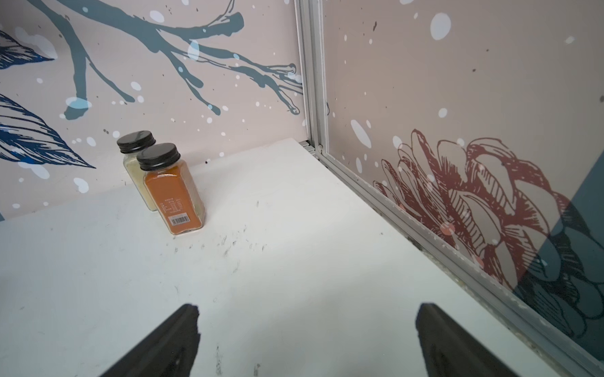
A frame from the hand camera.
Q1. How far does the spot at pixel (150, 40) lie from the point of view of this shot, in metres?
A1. Maybe 0.396m.

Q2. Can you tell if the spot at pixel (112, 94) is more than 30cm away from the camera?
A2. yes

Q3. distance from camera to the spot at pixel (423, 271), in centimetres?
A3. Its depth is about 23.9cm.

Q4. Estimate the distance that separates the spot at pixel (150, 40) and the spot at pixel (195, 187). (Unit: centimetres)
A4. 27.7cm or so.

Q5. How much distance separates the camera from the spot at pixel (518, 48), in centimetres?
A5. 18.7cm.

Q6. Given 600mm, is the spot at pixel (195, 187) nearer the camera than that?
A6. yes

